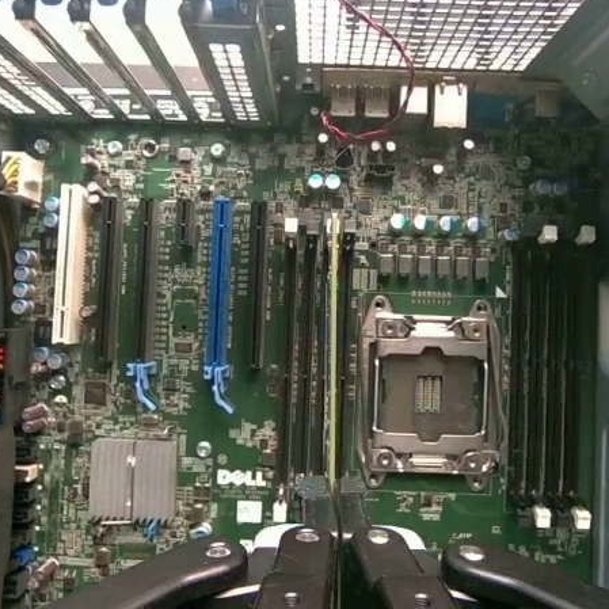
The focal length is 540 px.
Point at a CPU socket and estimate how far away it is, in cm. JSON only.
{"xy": [425, 375], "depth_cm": 29.1}
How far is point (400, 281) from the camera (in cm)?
29.6
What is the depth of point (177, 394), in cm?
29.4
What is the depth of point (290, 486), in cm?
28.7
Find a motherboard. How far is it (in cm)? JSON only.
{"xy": [262, 311], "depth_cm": 29.1}
